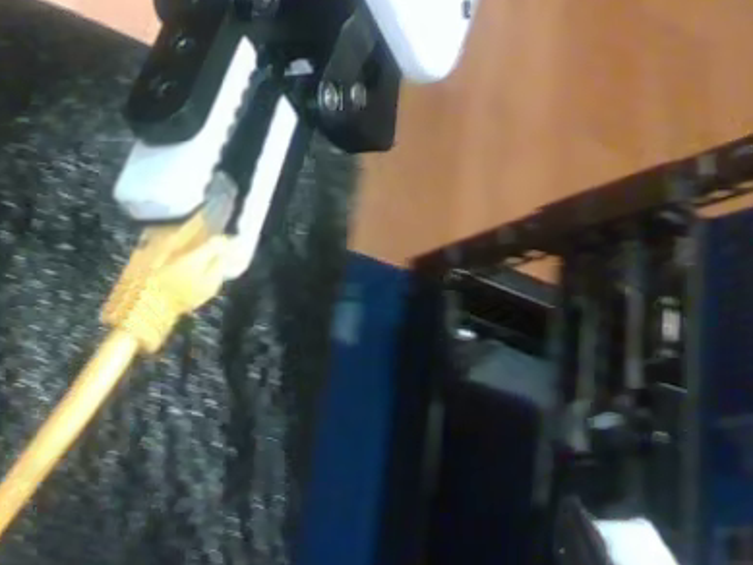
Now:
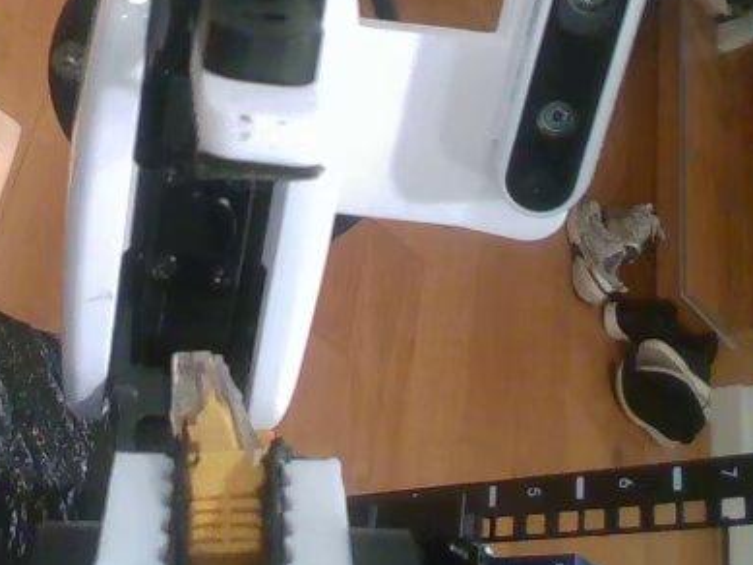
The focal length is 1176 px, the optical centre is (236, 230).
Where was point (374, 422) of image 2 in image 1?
hidden
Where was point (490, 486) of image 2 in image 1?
[704, 157]
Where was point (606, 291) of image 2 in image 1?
out of view
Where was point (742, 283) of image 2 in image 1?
out of view
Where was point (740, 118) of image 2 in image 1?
out of view
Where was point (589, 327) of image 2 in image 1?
out of view
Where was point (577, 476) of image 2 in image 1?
out of view
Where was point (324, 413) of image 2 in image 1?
hidden
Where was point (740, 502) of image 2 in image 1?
out of view
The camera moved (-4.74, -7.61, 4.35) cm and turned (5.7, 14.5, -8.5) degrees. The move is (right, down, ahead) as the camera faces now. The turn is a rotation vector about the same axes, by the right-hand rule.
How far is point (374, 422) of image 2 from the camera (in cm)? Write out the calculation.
Match in image 1: hidden, so can't triangulate
Estimated depth ≈ 217.8 cm
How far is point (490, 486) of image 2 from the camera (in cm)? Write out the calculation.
Match in image 1: (704, 157)
Lens distortion: small
Corrected for the turn = (704, 157) rotated by (-5.7, -14.5, 8.5) degrees = (383, 320)
Shift in y = 320 - 486 = -166 px
Pixels from centre = 320 - 230 = 90 px
Depth = (focal length * move down - pixels from centre * move ahead) / shift = (1176 * (-7.61) - 90 * 4.35) / (-166) = (-8949.36 - 391.5) / (-166) = -9340.86 / (-166) = 56.3 cm
